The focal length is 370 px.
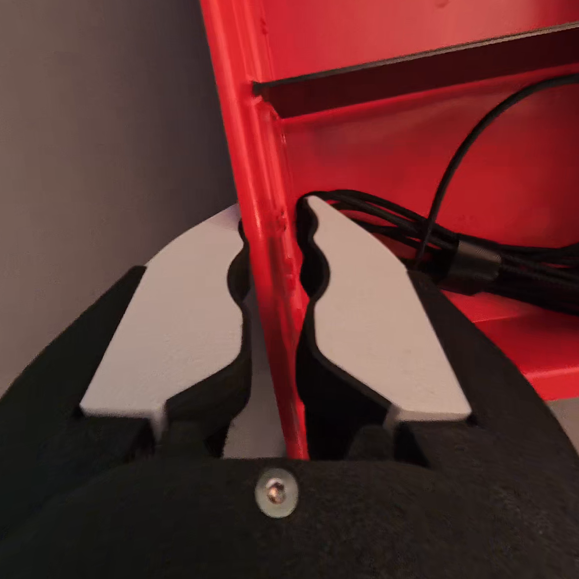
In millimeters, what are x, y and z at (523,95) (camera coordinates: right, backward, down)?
(102, -153, -86)

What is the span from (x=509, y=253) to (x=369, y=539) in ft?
0.58

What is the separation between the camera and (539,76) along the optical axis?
0.569 ft

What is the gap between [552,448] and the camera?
6.5cm

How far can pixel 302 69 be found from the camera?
0.572 ft

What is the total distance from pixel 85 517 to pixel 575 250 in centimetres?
21.5

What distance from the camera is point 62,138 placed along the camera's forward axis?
19.3 centimetres

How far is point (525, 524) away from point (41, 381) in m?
0.08

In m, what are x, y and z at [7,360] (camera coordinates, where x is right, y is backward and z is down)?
(-0.172, -0.234, 0.040)

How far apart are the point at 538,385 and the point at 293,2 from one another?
0.21m

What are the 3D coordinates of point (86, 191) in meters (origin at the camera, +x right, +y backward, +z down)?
(-0.115, -0.202, -0.057)

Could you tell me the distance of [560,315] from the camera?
206mm

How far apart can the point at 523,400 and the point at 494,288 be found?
146 millimetres

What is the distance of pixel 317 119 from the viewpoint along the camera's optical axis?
18.3cm

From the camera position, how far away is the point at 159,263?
94 millimetres

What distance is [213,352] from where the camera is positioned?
0.07 m

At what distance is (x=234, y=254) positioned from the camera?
9.8 centimetres
